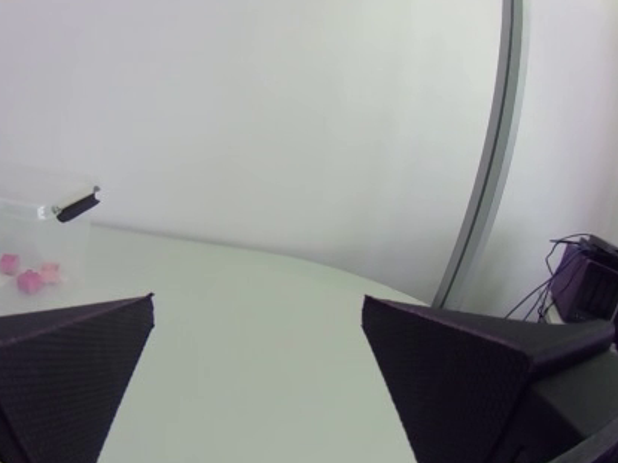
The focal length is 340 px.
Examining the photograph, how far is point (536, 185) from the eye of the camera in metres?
1.019

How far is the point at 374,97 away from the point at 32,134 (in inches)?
33.07

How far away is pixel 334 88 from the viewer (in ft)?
2.409

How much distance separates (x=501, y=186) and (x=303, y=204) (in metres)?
0.461

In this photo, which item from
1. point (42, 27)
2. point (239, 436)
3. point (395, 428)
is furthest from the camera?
point (42, 27)

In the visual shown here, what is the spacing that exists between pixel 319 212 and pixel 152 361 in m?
0.553

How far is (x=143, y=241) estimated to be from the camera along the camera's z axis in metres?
0.677

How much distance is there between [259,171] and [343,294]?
1.080 feet

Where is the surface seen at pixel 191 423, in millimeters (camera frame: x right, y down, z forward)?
(-116, 204, 299)

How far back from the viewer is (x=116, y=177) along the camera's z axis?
67.9cm

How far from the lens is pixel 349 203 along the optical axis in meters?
0.842

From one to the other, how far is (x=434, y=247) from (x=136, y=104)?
2.875 feet

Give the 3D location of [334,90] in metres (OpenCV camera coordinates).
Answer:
(0.065, -0.325, 0.736)

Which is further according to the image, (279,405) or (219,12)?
(219,12)

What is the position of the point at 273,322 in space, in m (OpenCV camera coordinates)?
(-0.055, 0.147, 0.532)

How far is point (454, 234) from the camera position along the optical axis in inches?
37.91

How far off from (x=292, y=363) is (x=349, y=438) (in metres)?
0.141

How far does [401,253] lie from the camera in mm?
934

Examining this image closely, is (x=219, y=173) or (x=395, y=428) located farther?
(x=219, y=173)

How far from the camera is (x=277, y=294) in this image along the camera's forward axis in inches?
24.64

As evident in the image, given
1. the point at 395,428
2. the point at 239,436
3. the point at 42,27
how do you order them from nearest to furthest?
the point at 239,436 < the point at 395,428 < the point at 42,27

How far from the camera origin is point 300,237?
0.841 metres

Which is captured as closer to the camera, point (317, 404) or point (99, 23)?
point (317, 404)
